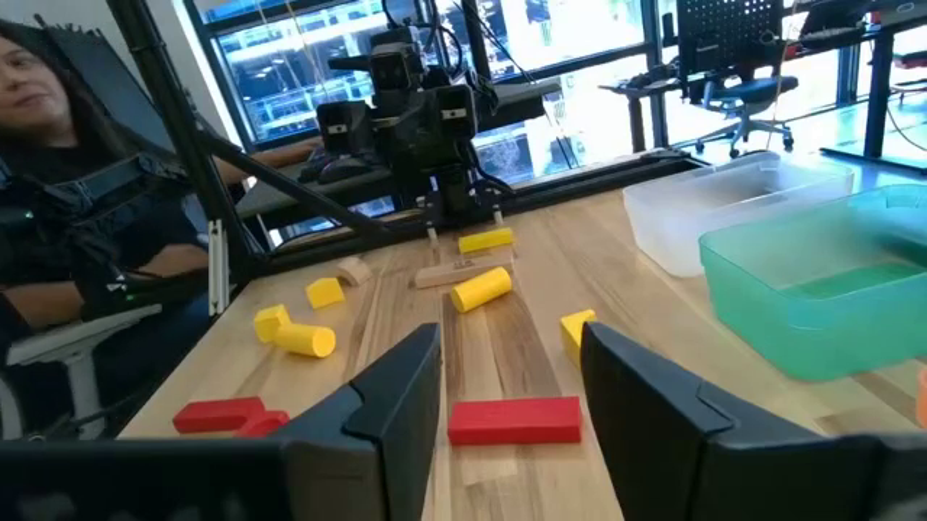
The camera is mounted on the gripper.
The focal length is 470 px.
Would it be accurate to say the red bar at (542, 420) is farther from the camera than the yellow cylinder at (487, 287)? Answer: No.
If two balls were rolled at equal speed straight from the camera, one to the red bar and one to the yellow cylinder at (487, 287), which object would be hit first, the yellow cylinder at (487, 287) or the red bar? Answer: The red bar.
